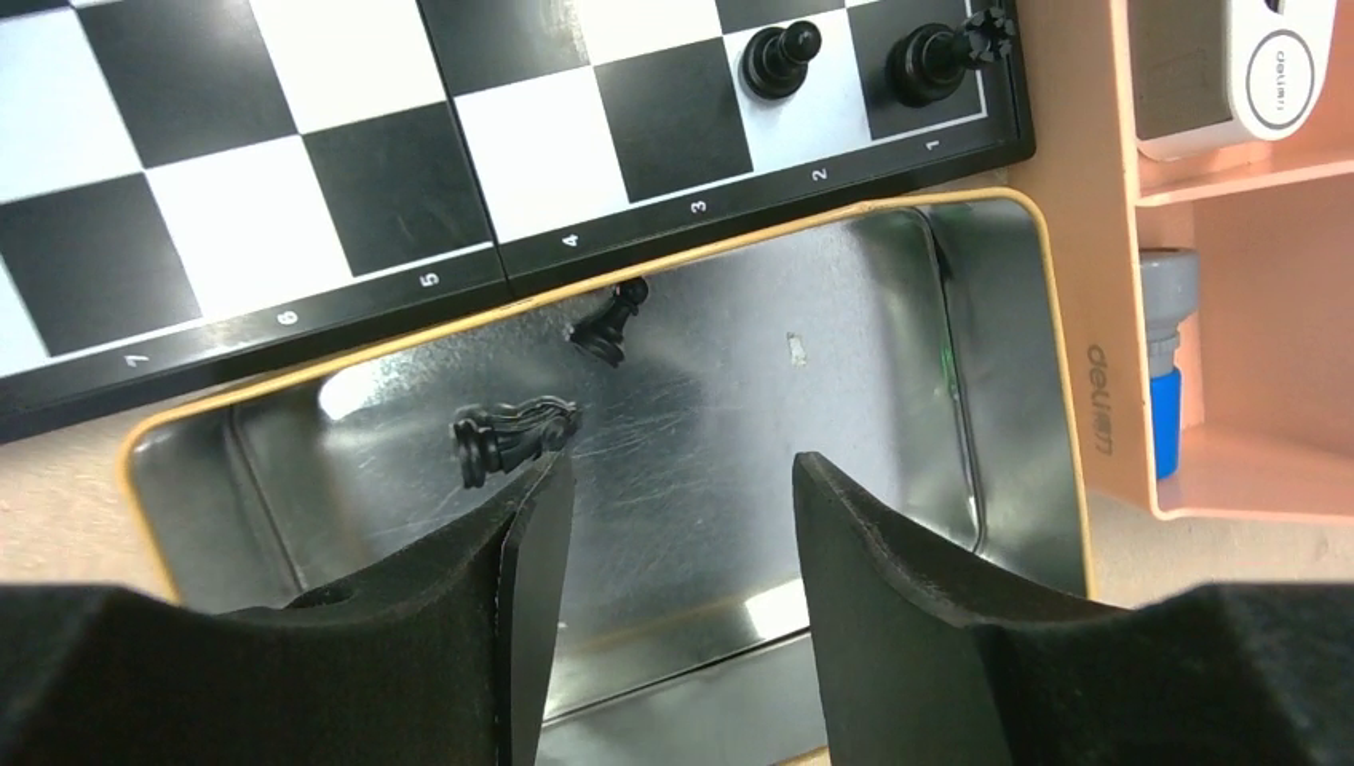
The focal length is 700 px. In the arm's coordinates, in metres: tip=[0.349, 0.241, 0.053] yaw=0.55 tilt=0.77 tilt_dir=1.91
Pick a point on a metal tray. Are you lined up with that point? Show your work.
Metal tray: at (853, 342)
Spot straight below the gripper: (655, 430)
Error right in the picture ~ 0.056 m
Error up in the picture ~ 0.022 m
Picture right, in the arm's axes = (cos(yaw), sin(yaw)) = (cos(0.55), sin(0.55)) = (0.853, 0.523)
Picture up, in the arm's axes = (-sin(yaw), cos(yaw)) = (-0.523, 0.853)
Move = error right * picture right + error up * picture up = 0.056 * (0.853, 0.523) + 0.022 * (-0.523, 0.853) = (0.036, 0.048) m
New position = tip + move = (0.349, 0.241) + (0.036, 0.048) = (0.385, 0.289) m
Distance to move = sqrt(0.036**2 + 0.048**2) = 0.060 m
Lined up (within 0.02 m)? 0.060 >= 0.02, so no
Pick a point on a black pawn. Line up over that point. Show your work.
Black pawn: at (778, 55)
Spot straight below the gripper: (655, 430)
Error right in the picture ~ 0.025 m
Error up in the picture ~ 0.089 m
Picture right, in the arm's axes = (cos(yaw), sin(yaw)) = (cos(0.55), sin(0.55)) = (0.853, 0.523)
Picture up, in the arm's axes = (-sin(yaw), cos(yaw)) = (-0.523, 0.853)
Move = error right * picture right + error up * picture up = 0.025 * (0.853, 0.523) + 0.089 * (-0.523, 0.853) = (-0.025, 0.089) m
New position = tip + move = (0.349, 0.241) + (-0.025, 0.089) = (0.324, 0.330) m
Distance to move = sqrt((-0.025)**2 + 0.089**2) = 0.092 m
Already lined up (within 0.02 m)? 0.092 >= 0.02, so no
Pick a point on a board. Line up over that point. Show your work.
Board: at (307, 174)
Spot straight below the gripper: (655, 430)
Error right in the picture ~ -0.077 m
Error up in the picture ~ 0.061 m
Picture right, in the arm's axes = (cos(yaw), sin(yaw)) = (cos(0.55), sin(0.55)) = (0.853, 0.523)
Picture up, in the arm's axes = (-sin(yaw), cos(yaw)) = (-0.523, 0.853)
Move = error right * picture right + error up * picture up = -0.077 * (0.853, 0.523) + 0.061 * (-0.523, 0.853) = (-0.098, 0.012) m
New position = tip + move = (0.349, 0.241) + (-0.098, 0.012) = (0.251, 0.253) m
Distance to move = sqrt((-0.098)**2 + 0.012**2) = 0.099 m
Already lined up (within 0.02 m)? 0.099 >= 0.02, so no
